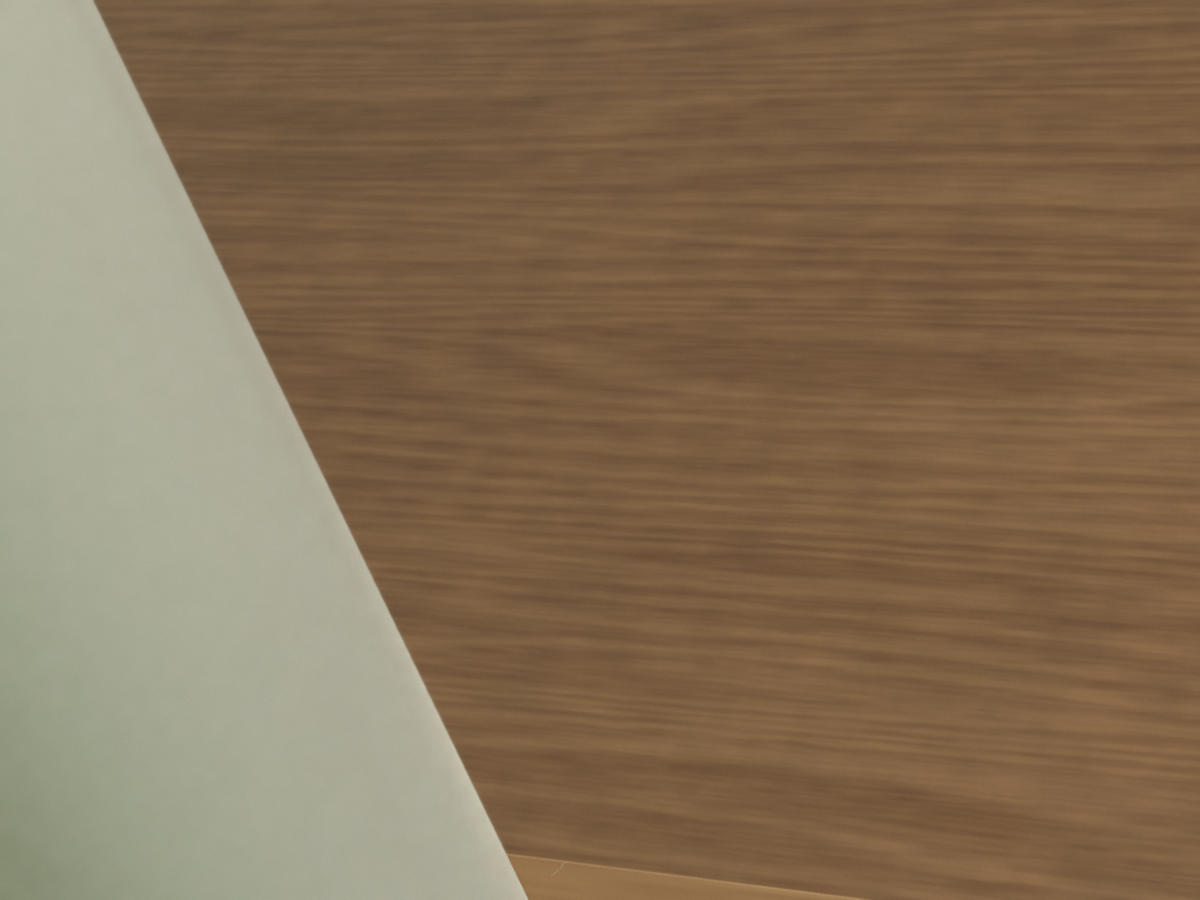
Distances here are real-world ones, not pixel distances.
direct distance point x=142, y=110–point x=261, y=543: 0.05 m
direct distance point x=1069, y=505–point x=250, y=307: 0.78 m
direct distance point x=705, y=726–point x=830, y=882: 0.17 m
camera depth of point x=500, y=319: 2.45 m
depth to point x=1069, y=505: 2.10 m
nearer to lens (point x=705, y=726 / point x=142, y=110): Point x=142, y=110
